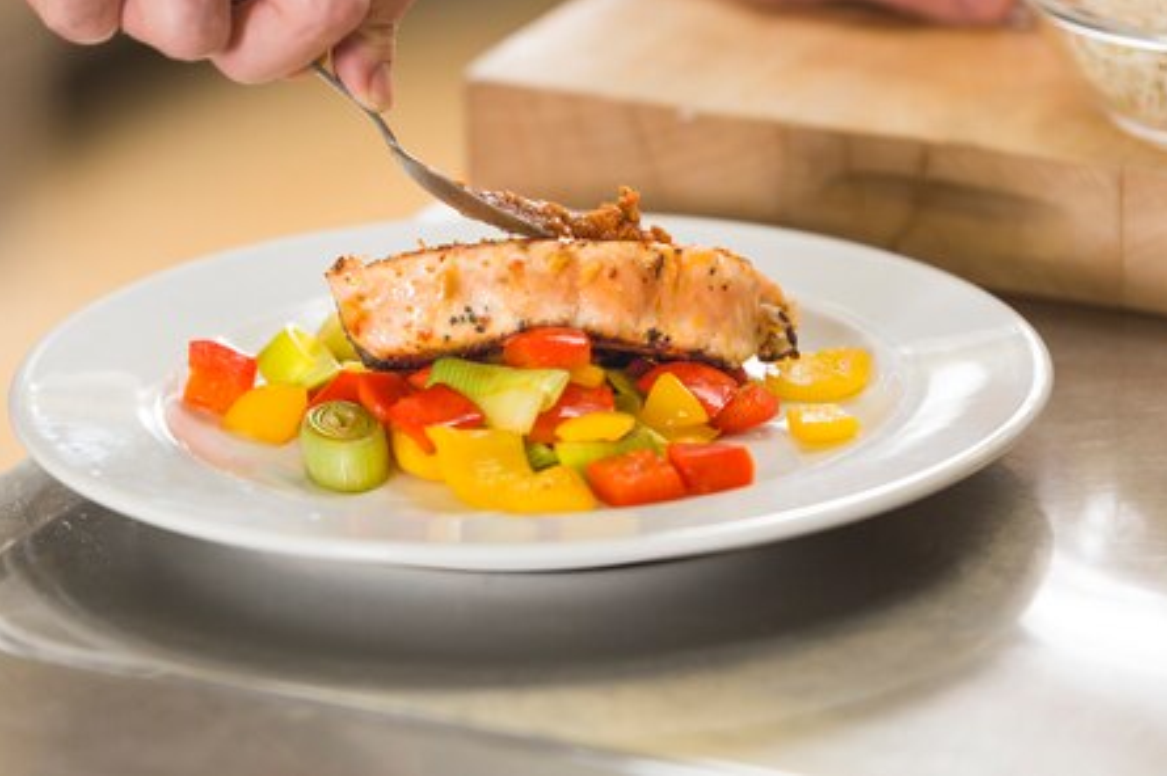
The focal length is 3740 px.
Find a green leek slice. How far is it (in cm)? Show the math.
Position in the image: (502, 389)
Endpoints: (431, 373), (554, 402)
Apparent size = sqrt((554 - 431)^2 + (402 - 373)^2) = 126 px
Actual size: about 3.4 cm
Depth = focal length * actual size / apparent size = 3740 * 3.4 / 126 = 100.9 cm
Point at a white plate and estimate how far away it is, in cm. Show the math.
Position in the image: (420, 525)
Endpoints: (19, 423), (1042, 399)
Apparent size = sqrt((1042 - 19)^2 + (423 - 399)^2) = 1023 px
Actual size: about 27.5 cm
Depth = focal length * actual size / apparent size = 3740 * 27.5 / 1023 = 100.5 cm
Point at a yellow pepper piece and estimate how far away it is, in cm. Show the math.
Position in the image: (504, 473)
Endpoints: (426, 431), (591, 507)
Apparent size = sqrt((591 - 426)^2 + (507 - 431)^2) = 182 px
Actual size: about 4.7 cm
Depth = focal length * actual size / apparent size = 3740 * 4.7 / 182 = 96.6 cm
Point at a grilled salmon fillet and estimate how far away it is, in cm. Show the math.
Position in the image: (559, 297)
Endpoints: (334, 297), (790, 308)
Apparent size = sqrt((790 - 334)^2 + (308 - 297)^2) = 456 px
Actual size: about 12.3 cm
Depth = focal length * actual size / apparent size = 3740 * 12.3 / 456 = 100.9 cm
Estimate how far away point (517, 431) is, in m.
0.985
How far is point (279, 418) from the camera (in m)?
1.014
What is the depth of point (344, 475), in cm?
97.4
